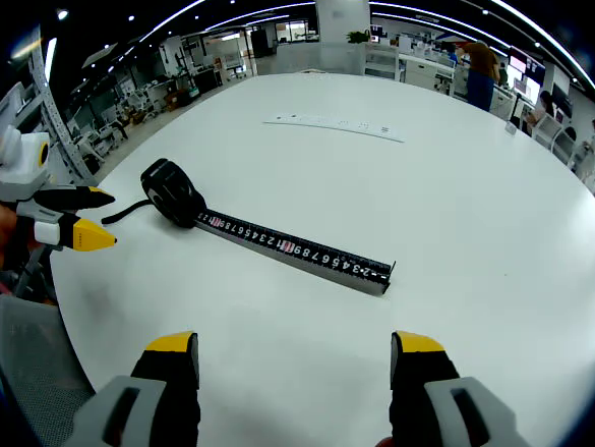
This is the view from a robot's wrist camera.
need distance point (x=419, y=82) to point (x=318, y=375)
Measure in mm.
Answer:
About 3769 mm apart.
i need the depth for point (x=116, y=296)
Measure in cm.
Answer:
20.2 cm from the camera.
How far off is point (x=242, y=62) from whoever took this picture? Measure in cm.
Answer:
Estimated at 452.6 cm.
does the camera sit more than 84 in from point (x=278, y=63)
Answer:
No
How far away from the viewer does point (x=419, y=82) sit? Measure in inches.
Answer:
The depth is 95.6 in.
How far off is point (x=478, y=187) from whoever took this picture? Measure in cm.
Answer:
It's about 26.2 cm away.
